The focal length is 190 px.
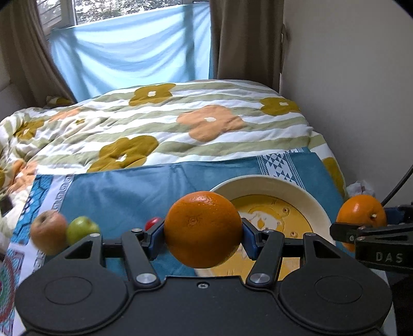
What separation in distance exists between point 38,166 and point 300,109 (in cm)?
154.9

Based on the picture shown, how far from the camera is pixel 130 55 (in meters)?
1.183

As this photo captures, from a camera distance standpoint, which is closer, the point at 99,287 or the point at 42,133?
the point at 99,287

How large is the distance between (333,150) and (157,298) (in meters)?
1.083

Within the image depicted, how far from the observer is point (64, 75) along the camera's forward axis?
114.1 cm

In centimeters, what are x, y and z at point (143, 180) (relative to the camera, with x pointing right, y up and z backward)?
(-10.8, -0.2, -34.1)

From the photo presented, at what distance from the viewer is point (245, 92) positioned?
3.359ft

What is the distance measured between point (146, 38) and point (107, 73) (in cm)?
41.4

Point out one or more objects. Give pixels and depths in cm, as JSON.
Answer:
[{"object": "cream yellow-centred ceramic bowl", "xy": [320, 207], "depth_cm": 24.7}]

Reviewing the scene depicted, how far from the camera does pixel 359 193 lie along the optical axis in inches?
24.58

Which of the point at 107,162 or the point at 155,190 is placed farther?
the point at 107,162

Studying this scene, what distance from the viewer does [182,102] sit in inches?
37.23

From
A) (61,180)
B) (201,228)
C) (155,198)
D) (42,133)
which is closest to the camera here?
(201,228)

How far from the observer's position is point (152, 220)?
25.6 centimetres

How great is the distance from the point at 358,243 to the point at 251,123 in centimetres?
77.7

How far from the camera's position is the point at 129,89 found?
1112 mm

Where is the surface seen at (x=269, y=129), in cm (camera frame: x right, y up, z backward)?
(27.9, 21.5, -76.9)

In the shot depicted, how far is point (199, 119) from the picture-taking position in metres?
0.829
